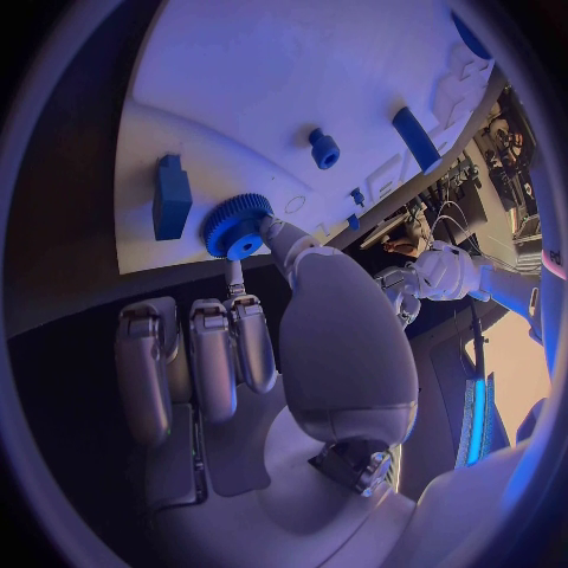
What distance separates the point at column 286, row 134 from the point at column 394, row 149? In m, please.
Approx. 0.152 m
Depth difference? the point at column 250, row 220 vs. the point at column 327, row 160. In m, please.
Approx. 0.045 m
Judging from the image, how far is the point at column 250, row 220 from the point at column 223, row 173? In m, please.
Approx. 0.040 m
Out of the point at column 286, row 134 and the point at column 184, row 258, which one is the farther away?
The point at column 184, row 258
